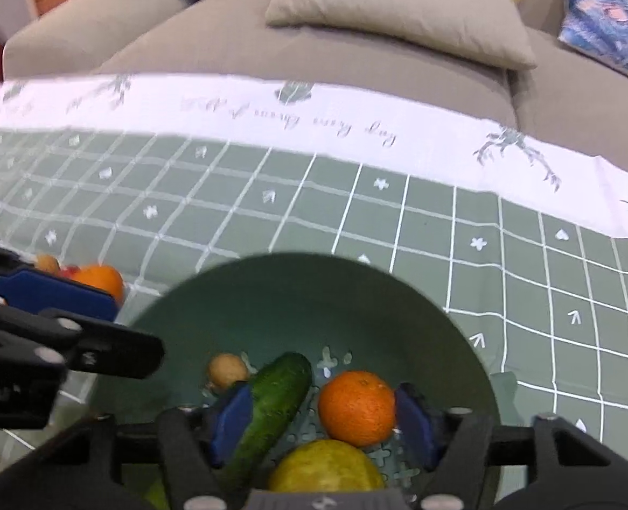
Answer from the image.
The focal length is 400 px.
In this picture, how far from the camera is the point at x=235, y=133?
16.7 inches
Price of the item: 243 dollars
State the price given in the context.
243 dollars
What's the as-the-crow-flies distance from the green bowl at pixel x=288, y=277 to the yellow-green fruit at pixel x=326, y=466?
4.0 inches
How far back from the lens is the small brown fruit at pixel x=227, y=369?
8.9 inches
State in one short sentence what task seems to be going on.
The gripper seems to be picking up or placing produce in the bowl.
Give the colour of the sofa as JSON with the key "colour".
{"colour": "beige"}
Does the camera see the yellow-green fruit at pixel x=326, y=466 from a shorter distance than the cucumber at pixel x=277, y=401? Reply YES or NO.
YES
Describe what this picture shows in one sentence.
A gripper is held over a bowl of fruit and vegetables on a table with a checked cloth, with a sofa behind it.
